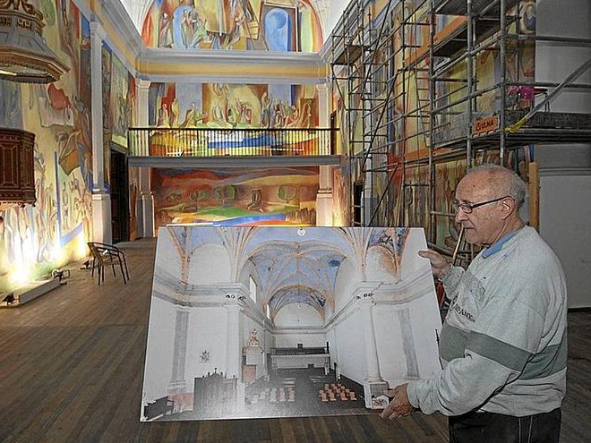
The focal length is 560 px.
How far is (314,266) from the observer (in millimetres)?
3390

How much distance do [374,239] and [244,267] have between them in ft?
2.65

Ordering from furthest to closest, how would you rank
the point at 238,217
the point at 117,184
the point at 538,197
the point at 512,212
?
the point at 238,217 > the point at 117,184 > the point at 538,197 > the point at 512,212

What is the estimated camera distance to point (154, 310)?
303 centimetres

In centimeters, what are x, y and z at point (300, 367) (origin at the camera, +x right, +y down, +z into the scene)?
(3, 81, 311)

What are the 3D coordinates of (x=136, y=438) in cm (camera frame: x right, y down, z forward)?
(-107, 146, 378)

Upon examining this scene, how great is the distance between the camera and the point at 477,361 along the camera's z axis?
2.02 meters

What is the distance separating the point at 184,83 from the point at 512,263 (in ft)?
67.9

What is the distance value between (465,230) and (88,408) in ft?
10.7

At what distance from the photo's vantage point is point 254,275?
10.8 ft

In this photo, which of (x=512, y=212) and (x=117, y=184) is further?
(x=117, y=184)

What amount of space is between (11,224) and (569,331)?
8439 millimetres

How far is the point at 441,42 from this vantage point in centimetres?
901

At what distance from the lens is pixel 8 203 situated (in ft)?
26.5

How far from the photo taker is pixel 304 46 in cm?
2214

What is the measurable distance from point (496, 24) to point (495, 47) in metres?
1.53

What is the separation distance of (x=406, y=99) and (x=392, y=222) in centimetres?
285

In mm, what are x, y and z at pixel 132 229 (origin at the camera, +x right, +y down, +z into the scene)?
(-5796, 288, 19962)

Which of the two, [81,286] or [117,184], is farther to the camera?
[117,184]

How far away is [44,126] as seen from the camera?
1077 centimetres

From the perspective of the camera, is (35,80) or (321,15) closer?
(35,80)

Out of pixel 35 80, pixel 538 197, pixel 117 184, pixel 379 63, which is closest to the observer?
pixel 538 197

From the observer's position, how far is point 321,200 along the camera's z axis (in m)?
21.5
